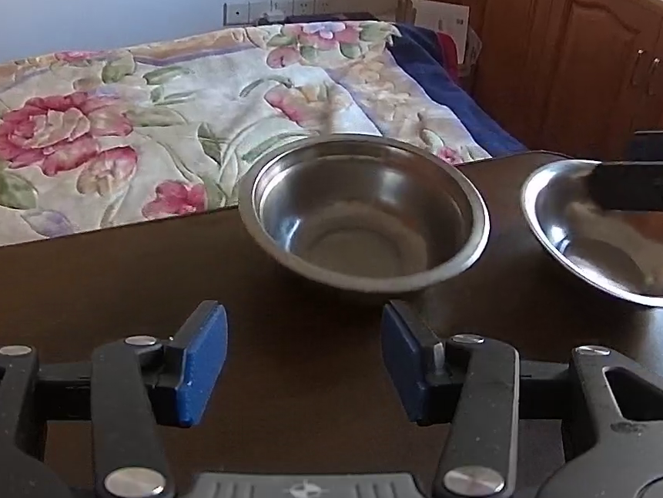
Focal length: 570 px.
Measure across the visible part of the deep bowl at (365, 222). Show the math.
Real size ≈ 13.0 cm
Edges: (240, 193), (490, 235)
Size in the image = √((490 - 240)² + (235 - 193)²) = 254 px
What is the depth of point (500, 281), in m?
0.32
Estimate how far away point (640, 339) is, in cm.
27.9
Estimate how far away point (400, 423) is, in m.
0.24
